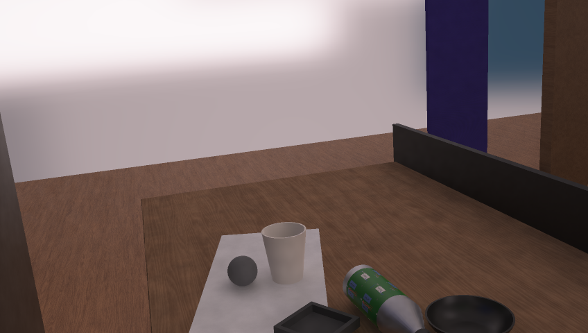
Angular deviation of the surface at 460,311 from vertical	50 deg
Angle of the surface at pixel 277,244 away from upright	8 deg
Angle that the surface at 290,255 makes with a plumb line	8 deg
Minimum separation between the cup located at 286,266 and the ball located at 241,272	0.9 inches
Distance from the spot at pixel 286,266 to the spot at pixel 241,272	3.2 inches
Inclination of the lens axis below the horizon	14 deg
